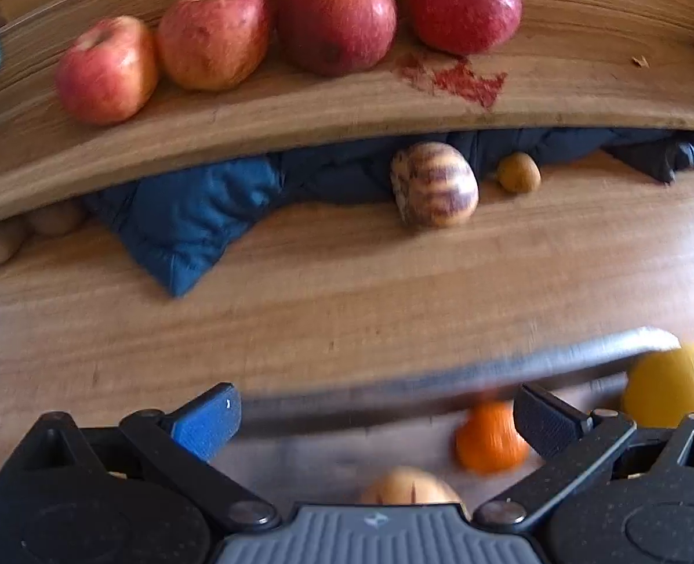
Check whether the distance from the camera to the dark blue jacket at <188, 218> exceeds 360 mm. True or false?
false
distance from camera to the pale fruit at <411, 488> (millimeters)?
Around 152 mm.
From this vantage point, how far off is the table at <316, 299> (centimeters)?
Estimated at 23.5 cm.
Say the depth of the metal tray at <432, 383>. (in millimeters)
It's about 197 mm away.
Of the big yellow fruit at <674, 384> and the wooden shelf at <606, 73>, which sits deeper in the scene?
The wooden shelf is more distant.
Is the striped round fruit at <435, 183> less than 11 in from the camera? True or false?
true
